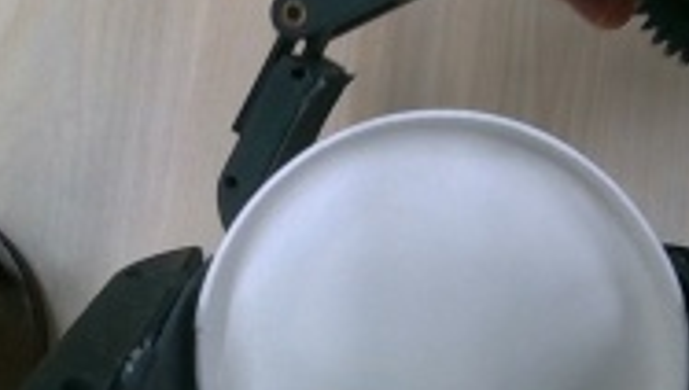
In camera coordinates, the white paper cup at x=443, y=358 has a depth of 0.09 metres.
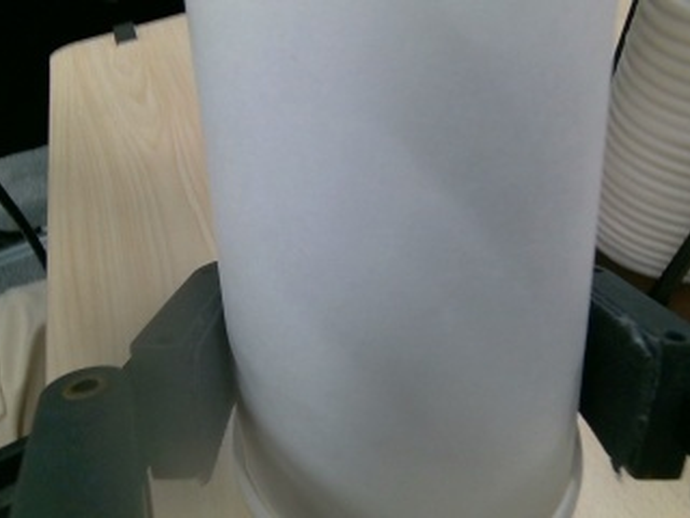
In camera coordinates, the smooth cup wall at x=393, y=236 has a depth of 0.05 metres.
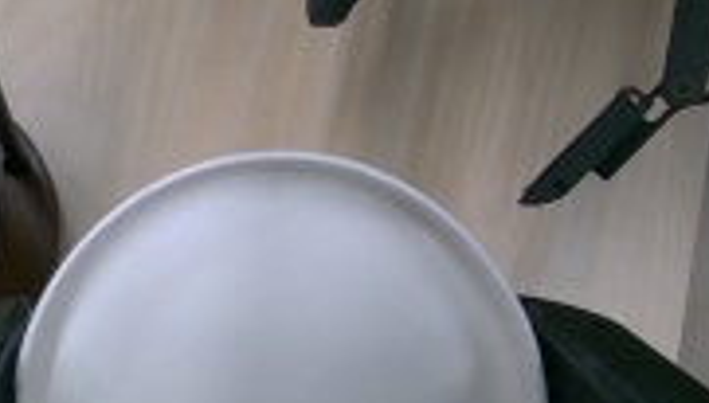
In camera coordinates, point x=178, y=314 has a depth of 0.08 metres.
